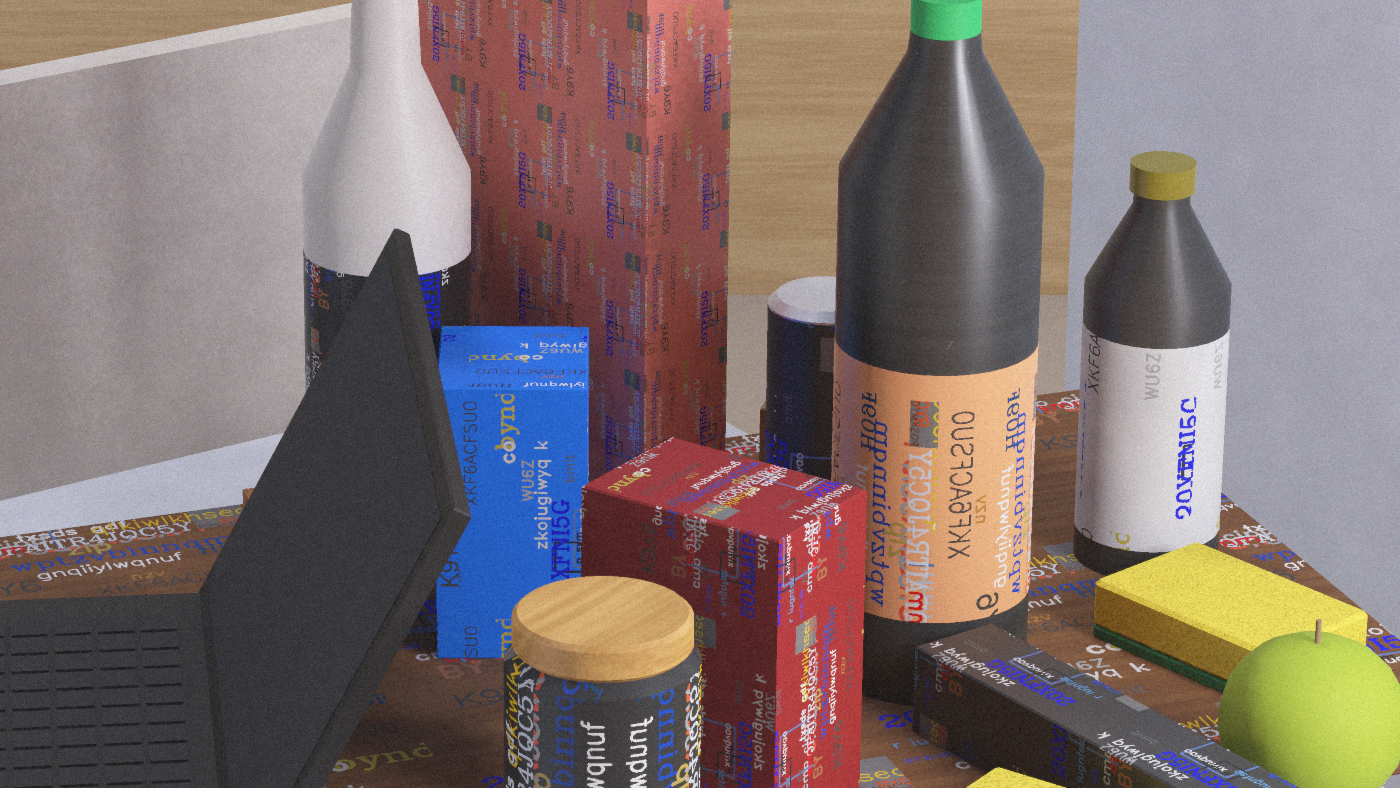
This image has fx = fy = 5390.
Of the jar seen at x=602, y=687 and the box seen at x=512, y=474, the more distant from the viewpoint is the box.
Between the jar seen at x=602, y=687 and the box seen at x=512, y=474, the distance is 0.3 m.
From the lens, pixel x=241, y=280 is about 2.8 m away.
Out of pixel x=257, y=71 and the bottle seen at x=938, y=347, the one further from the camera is pixel x=257, y=71.
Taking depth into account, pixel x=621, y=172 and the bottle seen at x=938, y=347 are 0.2 m apart.
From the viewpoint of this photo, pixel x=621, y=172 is 2.4 m away.
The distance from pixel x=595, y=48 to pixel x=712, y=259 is 0.1 m.
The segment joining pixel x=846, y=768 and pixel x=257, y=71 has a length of 0.7 m.
